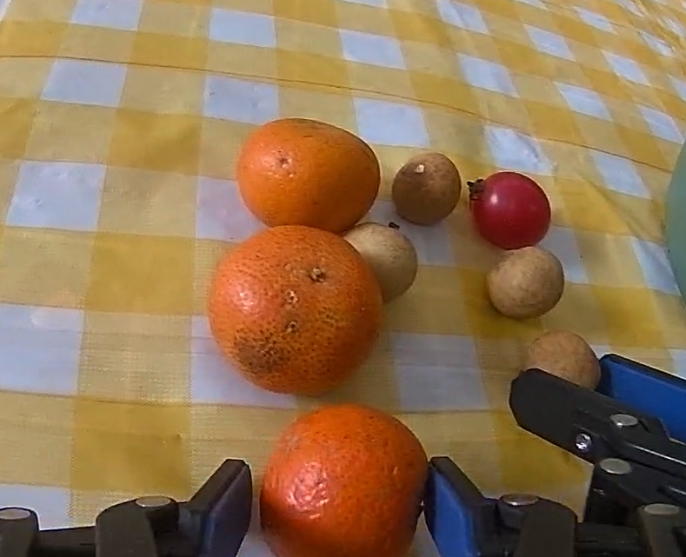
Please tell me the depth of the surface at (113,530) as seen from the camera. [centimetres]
8.9 centimetres.
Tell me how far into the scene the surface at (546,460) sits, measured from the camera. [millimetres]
198 millimetres.
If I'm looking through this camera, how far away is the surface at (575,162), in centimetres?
29.8 centimetres.
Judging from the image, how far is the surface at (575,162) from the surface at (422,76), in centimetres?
8.5 centimetres.
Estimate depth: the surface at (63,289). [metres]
0.182 metres.
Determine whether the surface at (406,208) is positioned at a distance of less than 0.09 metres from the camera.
Nope.
